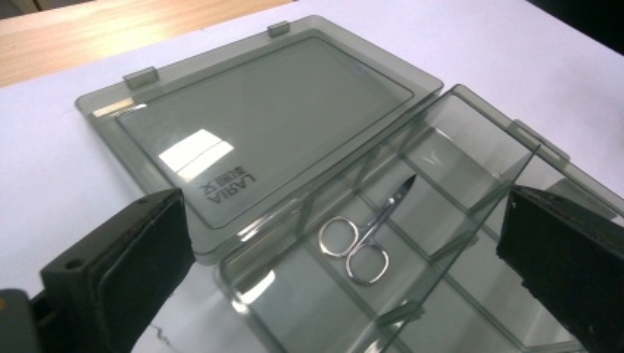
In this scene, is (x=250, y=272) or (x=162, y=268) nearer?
(x=162, y=268)

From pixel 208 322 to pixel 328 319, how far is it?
57 millimetres

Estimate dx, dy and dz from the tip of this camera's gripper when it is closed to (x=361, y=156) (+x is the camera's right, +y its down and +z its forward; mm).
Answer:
(15, -18, 49)

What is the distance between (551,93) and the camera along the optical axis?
1.015 feet

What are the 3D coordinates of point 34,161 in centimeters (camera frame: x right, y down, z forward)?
(-15.0, -0.8, 17.1)

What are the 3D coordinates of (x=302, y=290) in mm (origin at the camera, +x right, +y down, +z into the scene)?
(-5, 58, 162)

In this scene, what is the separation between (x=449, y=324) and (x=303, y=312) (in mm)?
78

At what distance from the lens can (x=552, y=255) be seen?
0.237ft

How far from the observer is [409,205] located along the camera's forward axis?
20.3 centimetres

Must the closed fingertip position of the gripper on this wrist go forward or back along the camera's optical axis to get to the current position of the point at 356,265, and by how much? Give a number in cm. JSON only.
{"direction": "forward", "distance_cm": 6.1}

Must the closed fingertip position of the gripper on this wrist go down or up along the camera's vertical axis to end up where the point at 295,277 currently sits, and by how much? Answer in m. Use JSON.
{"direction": "down", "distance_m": 0.044}

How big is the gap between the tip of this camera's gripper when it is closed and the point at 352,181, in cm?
8.2

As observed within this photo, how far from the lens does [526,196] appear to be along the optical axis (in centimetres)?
8.1

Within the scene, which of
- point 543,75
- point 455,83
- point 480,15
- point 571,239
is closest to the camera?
point 571,239

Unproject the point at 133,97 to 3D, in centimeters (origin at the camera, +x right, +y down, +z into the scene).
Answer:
(-11.6, -5.1, 20.6)

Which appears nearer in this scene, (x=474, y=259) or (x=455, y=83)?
(x=474, y=259)

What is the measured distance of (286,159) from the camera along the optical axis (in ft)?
0.67

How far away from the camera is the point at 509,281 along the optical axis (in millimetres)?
188

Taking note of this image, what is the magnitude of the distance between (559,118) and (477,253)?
188mm

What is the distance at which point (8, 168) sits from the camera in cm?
16.6

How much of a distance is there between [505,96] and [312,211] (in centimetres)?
22.8

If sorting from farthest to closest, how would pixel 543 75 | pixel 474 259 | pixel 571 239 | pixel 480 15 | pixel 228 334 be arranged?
pixel 480 15 → pixel 543 75 → pixel 474 259 → pixel 228 334 → pixel 571 239

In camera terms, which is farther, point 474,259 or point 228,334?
point 474,259

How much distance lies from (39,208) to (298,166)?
0.14m

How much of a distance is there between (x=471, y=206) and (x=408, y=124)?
76 millimetres

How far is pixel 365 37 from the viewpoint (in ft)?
0.97

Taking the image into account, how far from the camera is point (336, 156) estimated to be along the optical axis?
214 mm
